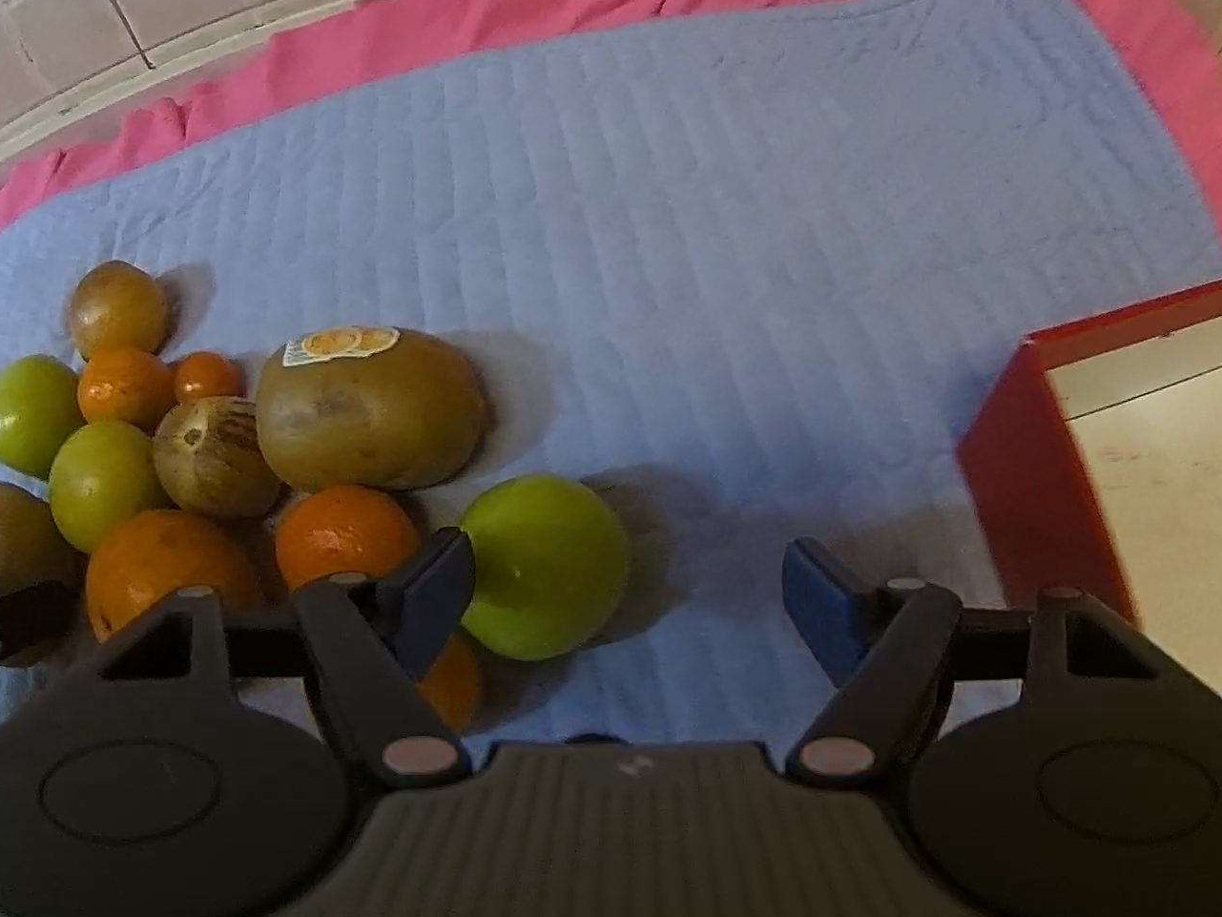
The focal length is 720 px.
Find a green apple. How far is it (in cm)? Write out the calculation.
Location: (548, 564)
Edges: (543, 474), (548, 659)
Apparent size = sqrt((548 - 543)^2 + (659 - 474)^2) = 185 px
True size: about 4.7 cm
Distance from the camera = focal length * true size / apparent size = 720 * 4.7 / 185 = 18.3 cm
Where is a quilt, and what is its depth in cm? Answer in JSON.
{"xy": [723, 235], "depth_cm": 25.4}
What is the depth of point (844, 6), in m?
0.310
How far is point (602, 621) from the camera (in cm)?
17.6
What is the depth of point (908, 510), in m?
0.203
